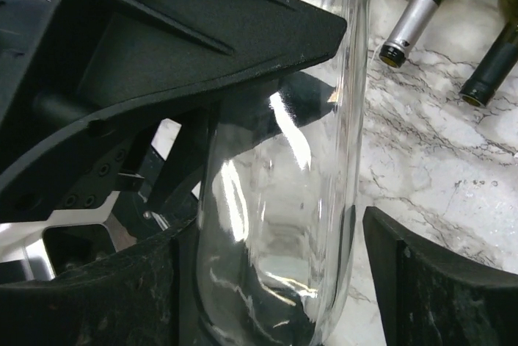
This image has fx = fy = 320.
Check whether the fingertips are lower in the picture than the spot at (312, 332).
No.
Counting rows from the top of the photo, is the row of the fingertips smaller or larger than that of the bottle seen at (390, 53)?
The row number is larger for the fingertips.
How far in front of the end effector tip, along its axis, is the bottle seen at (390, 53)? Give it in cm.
22.0 cm forward.
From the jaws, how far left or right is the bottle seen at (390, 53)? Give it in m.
That's 0.096 m right.
